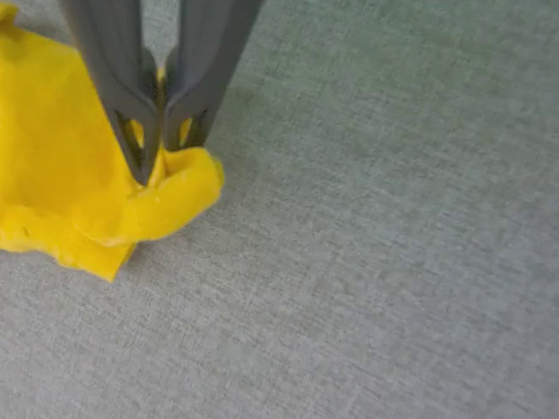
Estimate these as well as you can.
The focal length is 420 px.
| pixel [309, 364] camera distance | 12.8 cm |
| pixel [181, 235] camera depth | 12.9 cm |
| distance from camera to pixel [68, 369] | 14.6 cm |
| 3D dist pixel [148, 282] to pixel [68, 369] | 5.3 cm |
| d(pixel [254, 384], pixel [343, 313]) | 3.7 cm |
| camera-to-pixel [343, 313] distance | 12.4 cm |
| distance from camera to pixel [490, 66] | 11.0 cm |
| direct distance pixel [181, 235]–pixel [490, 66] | 9.2 cm |
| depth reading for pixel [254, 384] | 13.2 cm |
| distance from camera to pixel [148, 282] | 13.4 cm |
